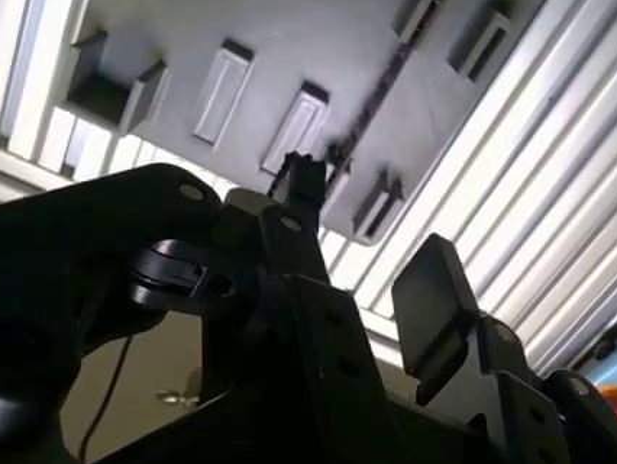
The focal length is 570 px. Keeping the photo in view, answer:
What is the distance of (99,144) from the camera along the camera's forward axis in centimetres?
35.3

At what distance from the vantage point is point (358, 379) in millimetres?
78

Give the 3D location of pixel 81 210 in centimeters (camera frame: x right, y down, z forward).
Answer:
(-3.5, -0.3, 9.1)

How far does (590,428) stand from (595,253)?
12.22 inches

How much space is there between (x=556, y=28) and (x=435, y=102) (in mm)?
76

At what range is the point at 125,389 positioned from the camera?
0.569 meters

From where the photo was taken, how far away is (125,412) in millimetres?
584

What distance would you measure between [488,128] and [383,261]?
11.1 cm

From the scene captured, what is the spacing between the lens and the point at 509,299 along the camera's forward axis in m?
0.393

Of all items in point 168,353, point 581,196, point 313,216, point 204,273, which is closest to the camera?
point 204,273

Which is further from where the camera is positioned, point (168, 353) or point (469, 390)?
point (168, 353)

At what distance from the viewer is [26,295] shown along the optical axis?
0.238 feet

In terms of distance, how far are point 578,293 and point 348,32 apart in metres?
0.238

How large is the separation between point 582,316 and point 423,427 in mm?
362

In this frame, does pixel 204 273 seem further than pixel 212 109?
No

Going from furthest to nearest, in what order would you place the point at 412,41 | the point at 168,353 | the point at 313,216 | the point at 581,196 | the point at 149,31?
the point at 168,353 > the point at 581,196 > the point at 149,31 > the point at 412,41 > the point at 313,216

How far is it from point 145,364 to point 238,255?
0.492 meters

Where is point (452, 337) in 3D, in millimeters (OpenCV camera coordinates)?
(31, 22, 119)

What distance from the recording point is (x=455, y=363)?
0.116 meters

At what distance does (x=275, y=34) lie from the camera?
310 millimetres

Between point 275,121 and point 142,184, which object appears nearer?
point 142,184

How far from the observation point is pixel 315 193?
0.435ft

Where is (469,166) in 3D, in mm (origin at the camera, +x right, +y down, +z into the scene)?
(99, -40, 347)
